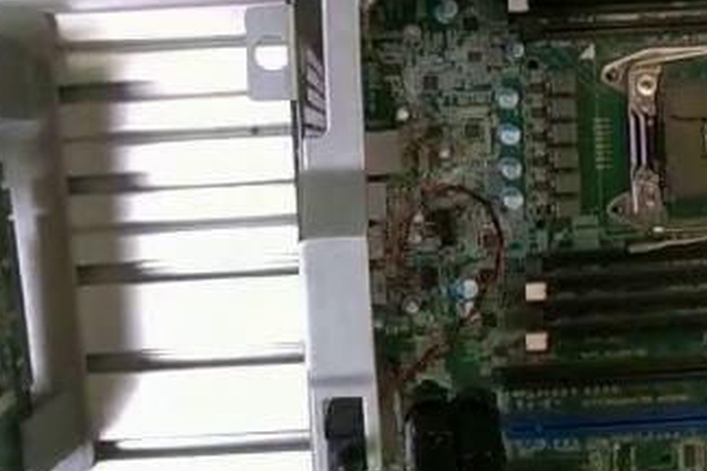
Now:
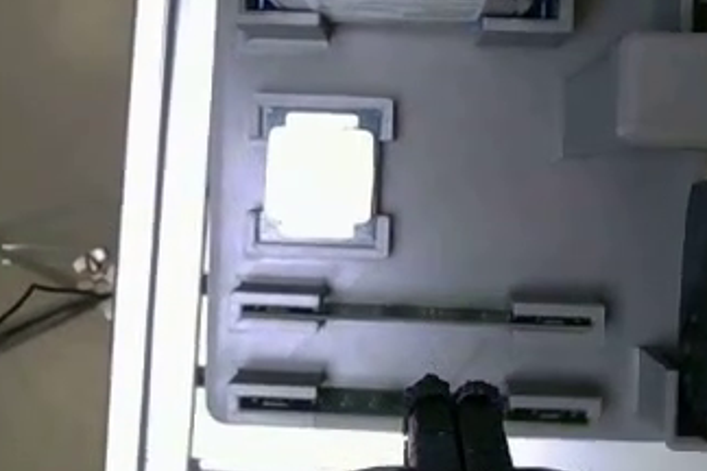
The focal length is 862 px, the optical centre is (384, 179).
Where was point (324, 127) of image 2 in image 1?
out of view
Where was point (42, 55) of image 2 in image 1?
out of view
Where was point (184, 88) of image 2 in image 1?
out of view
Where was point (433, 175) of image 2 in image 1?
out of view
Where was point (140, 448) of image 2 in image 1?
out of view
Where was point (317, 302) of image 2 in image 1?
out of view
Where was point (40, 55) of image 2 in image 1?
out of view
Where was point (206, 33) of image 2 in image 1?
out of view
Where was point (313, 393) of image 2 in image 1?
out of view
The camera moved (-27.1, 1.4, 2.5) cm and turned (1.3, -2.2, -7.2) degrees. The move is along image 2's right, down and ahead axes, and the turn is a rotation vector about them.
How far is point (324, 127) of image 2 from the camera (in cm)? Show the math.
In image 1: out of view, so can't triangulate
Depth by eye: about 34.0 cm
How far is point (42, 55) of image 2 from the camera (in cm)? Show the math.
In image 1: out of view, so can't triangulate
Depth by eye: about 126.0 cm
